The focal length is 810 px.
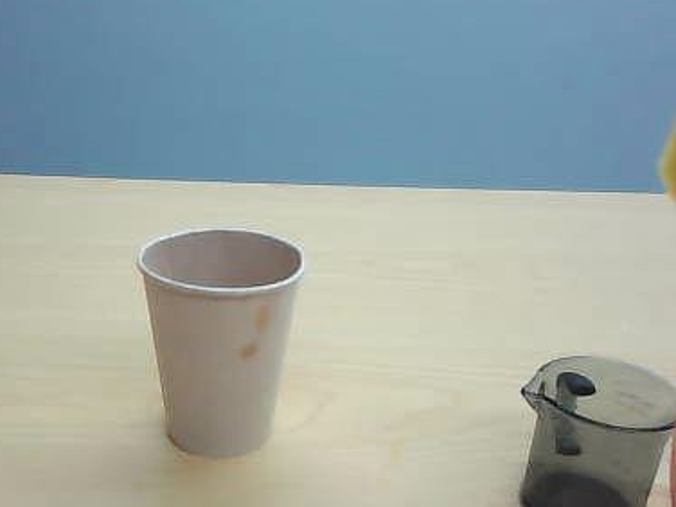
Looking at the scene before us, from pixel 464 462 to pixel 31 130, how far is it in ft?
1.78

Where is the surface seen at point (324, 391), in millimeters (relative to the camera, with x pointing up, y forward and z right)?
(-76, 446, -7)

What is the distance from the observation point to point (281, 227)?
0.68 metres

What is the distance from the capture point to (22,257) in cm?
58.1

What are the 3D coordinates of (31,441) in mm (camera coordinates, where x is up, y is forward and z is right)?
(-91, 380, -149)

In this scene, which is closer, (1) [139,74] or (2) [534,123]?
(1) [139,74]

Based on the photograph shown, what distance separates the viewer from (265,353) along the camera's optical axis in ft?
1.19

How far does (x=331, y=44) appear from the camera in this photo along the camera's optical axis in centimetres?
74.9

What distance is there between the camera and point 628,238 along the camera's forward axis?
2.311 feet

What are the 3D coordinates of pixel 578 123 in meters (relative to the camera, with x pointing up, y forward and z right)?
(0.119, 0.798, 0.221)

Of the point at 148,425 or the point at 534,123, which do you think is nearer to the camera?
the point at 148,425

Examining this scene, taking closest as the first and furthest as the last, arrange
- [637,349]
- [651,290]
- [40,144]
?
[637,349], [651,290], [40,144]

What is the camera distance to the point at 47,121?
0.75 m

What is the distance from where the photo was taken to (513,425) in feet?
1.41

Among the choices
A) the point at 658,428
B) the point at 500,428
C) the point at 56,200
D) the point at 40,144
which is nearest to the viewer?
the point at 658,428

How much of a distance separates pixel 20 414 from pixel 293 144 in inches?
17.32

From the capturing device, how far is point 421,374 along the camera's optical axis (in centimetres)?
46.9

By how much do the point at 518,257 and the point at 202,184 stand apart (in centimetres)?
30.0

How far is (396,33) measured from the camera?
751mm

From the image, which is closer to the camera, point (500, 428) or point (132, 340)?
point (500, 428)

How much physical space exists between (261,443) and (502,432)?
0.12 metres

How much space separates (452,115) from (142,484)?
522 millimetres

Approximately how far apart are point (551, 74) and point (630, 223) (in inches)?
6.04
